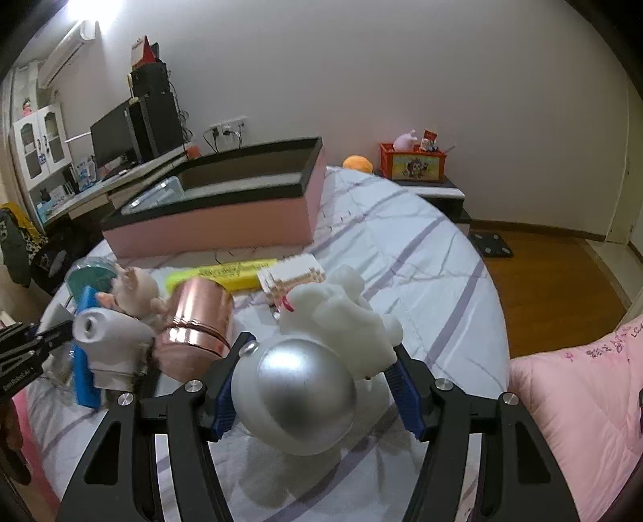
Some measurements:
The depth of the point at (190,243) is 9.1 in.
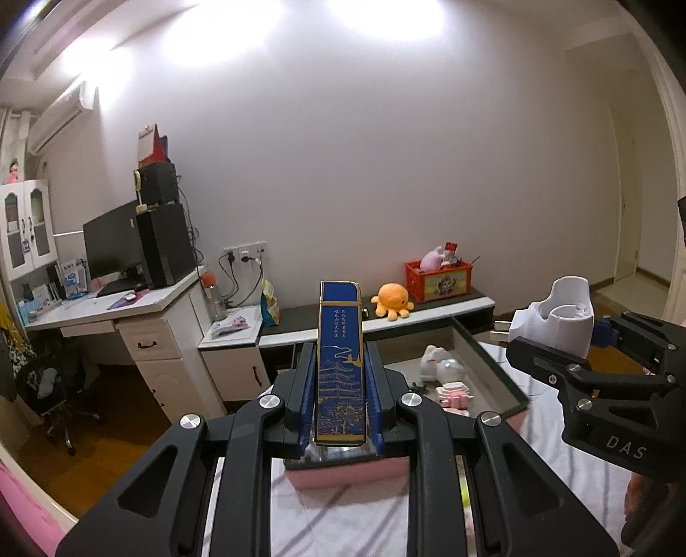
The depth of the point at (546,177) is 52.3 in.
